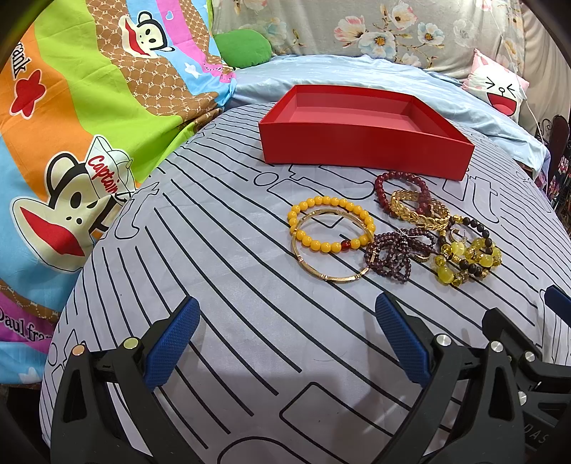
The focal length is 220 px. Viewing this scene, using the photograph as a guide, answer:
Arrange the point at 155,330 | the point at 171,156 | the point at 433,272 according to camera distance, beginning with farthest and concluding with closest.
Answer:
the point at 171,156 > the point at 433,272 > the point at 155,330

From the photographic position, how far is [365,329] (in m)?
0.115

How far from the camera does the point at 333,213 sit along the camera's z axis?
18.0cm

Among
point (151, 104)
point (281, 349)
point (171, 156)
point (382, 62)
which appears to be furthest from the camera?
point (382, 62)

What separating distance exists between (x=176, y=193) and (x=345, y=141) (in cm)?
18.9

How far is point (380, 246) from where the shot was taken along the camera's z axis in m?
0.149

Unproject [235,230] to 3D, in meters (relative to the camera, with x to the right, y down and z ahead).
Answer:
(-0.041, -0.002, 0.177)

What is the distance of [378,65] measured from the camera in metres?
0.793

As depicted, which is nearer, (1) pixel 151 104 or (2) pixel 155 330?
(2) pixel 155 330

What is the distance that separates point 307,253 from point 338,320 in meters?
0.054

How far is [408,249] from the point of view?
138mm

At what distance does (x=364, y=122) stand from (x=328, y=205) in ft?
0.736

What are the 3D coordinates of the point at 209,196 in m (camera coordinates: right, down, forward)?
(-0.077, -0.036, 0.211)

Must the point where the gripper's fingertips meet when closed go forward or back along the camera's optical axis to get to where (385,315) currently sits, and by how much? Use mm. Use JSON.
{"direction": "back", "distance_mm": 31}

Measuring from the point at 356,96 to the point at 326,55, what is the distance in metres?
0.887

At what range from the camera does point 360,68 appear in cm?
66.5

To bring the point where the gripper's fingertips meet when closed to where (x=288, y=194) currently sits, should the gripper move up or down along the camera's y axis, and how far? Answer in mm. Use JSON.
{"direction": "up", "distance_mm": 70}

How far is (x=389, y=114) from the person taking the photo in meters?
0.348

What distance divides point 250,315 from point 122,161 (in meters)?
0.306

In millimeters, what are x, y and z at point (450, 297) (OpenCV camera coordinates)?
(116, 46, 118)

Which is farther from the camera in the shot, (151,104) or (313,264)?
(151,104)

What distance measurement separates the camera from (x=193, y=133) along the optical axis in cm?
38.8

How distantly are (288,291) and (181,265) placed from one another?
0.086 m

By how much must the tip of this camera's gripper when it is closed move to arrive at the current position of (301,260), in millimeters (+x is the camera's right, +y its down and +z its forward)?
(11, -15, 19)

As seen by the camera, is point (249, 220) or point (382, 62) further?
point (382, 62)

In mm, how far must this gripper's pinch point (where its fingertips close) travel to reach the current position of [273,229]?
58

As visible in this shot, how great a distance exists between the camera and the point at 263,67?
2.459 feet
